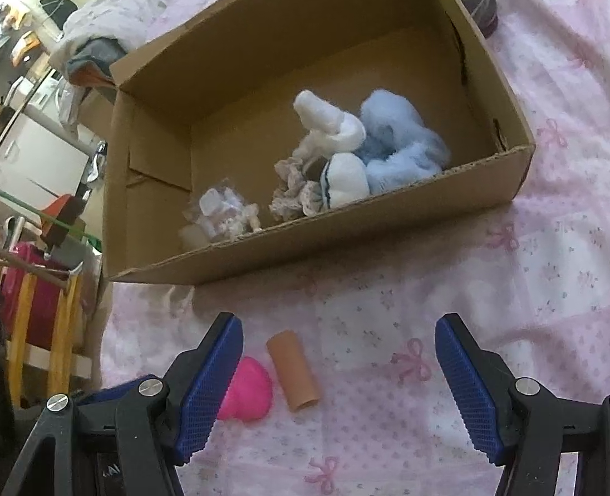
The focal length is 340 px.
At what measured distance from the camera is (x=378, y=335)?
19.4cm

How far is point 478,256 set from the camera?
0.592 feet

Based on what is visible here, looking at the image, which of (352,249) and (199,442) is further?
(352,249)

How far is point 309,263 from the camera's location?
0.789ft

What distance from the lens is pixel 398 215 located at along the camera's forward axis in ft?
0.566

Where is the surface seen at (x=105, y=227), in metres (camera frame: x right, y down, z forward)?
(-0.160, -0.014, 0.241)

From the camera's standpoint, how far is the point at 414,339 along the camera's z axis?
0.180 m

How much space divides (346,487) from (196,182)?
11.84 inches

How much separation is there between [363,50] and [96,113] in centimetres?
91.6

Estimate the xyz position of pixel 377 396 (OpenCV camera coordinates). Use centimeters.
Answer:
(4.0, 8.7, 18.3)

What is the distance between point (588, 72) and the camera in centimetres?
17.3

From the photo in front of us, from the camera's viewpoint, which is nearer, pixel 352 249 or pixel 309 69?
pixel 352 249

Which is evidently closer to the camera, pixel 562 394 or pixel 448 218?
pixel 562 394

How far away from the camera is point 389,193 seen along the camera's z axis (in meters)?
0.137

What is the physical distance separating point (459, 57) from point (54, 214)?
72.63 inches

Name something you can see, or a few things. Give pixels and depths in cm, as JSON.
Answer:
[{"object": "cylinder", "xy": [294, 372], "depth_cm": 20.8}, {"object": "duck", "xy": [247, 392], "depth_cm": 20.7}]

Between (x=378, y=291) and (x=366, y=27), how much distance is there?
0.219m

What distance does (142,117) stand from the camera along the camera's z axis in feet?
0.954
